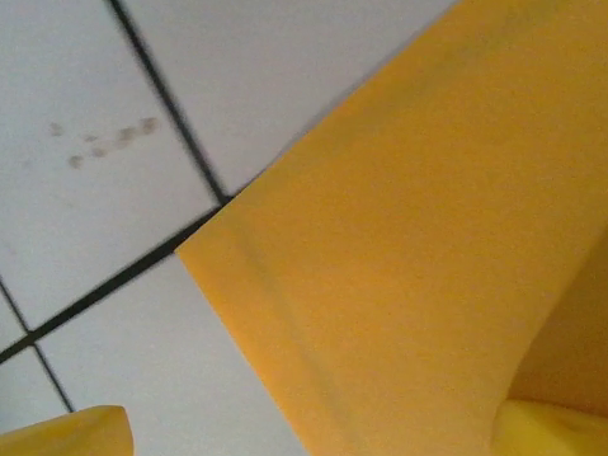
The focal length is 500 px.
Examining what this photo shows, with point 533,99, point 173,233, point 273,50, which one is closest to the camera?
point 533,99

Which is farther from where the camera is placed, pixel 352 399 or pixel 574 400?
pixel 352 399

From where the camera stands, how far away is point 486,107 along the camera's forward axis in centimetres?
7.7

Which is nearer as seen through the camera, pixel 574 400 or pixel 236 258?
pixel 574 400

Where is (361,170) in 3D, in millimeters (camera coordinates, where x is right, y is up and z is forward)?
(10, 10, 90)

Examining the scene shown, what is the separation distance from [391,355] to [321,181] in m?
0.04

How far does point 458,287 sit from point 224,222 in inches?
2.02

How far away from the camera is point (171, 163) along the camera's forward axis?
112 mm

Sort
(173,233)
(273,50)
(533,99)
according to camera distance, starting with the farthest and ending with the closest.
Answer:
(173,233)
(273,50)
(533,99)

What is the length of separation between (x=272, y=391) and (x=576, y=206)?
76mm

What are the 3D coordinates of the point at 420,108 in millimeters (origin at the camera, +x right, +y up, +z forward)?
(19, 19, 82)

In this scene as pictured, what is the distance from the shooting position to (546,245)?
3.06 inches

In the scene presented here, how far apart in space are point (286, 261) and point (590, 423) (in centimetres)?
6.0

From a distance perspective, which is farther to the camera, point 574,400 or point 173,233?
point 173,233

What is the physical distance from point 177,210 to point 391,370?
5.9cm

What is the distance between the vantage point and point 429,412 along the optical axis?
0.314 ft

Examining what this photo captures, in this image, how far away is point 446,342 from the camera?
3.55 inches

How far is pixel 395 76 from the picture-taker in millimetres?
83

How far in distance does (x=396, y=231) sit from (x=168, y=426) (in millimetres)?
92

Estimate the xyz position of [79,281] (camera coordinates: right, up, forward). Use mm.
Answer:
(-64, -15, 141)

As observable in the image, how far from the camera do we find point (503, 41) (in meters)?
0.07

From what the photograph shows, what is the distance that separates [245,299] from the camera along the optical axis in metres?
0.11

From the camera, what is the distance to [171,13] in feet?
0.34
